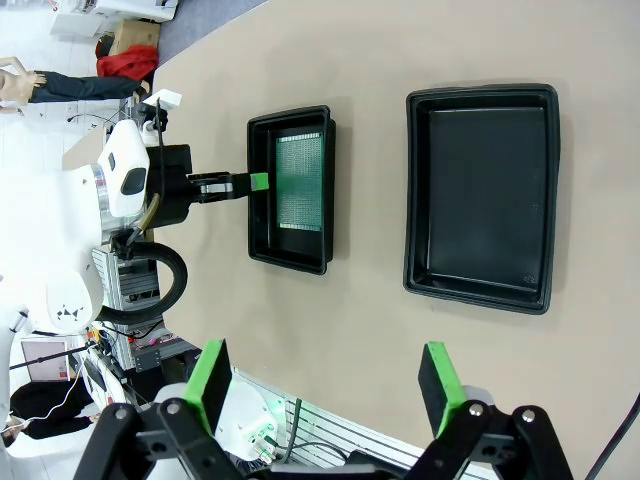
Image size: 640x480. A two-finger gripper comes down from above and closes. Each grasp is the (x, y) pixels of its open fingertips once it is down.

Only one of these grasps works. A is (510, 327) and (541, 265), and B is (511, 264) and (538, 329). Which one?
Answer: B

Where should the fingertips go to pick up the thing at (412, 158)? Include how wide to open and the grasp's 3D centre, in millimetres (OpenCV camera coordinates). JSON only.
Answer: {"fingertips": [[531, 197], [568, 200]], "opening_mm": 34, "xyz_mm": [197, -43, 260]}

